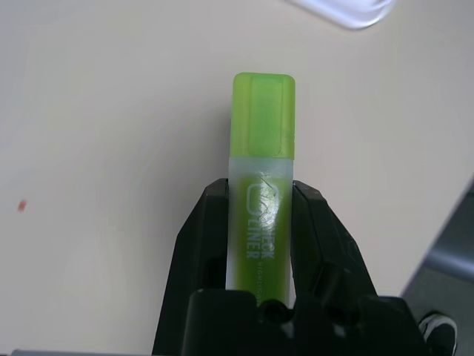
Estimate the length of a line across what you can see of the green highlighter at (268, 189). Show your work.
Physical size ≈ 2.3 cm
Endpoints: (229, 188), (292, 190)
Size in pixels = sqrt((292 - 229)^2 + (190 - 188)^2) = 63 px
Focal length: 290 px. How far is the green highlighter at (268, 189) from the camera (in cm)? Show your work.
Distance from the camera = focal length * physical size / size in pixels = 290 * 2.3 / 63 = 10.6 cm
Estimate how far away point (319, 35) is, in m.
0.177
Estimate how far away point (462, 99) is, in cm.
16.8
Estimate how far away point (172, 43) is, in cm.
18.2
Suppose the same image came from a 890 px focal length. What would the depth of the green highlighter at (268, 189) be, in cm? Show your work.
Distance from the camera = focal length * physical size / size in pixels = 890 * 2.3 / 63 = 32.5 cm
